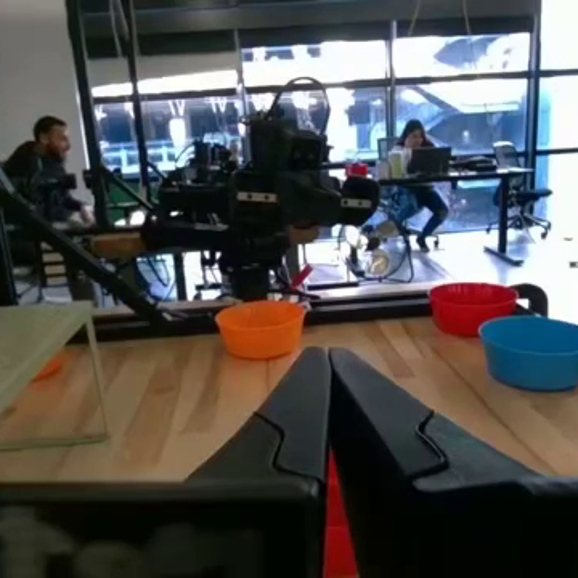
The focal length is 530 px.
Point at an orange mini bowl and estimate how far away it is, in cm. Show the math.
Pixel: (252, 342)
Edges: (220, 329), (302, 329)
Apparent size = 302 - 220 = 82 px
True size ~ 10.2 cm
Depth = focal length * true size / apparent size = 530 * 10.2 / 82 = 65.9 cm
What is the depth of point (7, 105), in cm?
374.4
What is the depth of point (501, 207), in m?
4.837
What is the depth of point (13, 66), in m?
3.693
